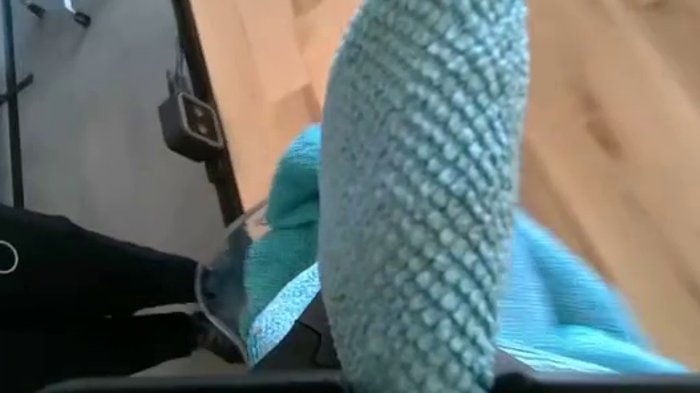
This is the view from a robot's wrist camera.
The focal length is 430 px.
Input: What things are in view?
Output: Teal and blue cloths, wooden surface, black socket box, dark-clothed legs
Input: Is the spot at (597, 314) nearer the camera than the teal towel seen at (420, 213), or is it the reverse?
Output: teal towel seen at (420, 213)
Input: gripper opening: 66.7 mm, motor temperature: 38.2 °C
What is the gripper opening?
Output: The gripper opening is 66.7 mm.
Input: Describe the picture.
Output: Teal and blue cloths, one with a bumpy texture close to the camera, are seen over a wooden surface, with a black socket box at its edge and someone in dark clothing nearby.
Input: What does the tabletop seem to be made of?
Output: It seems to be made of wood.
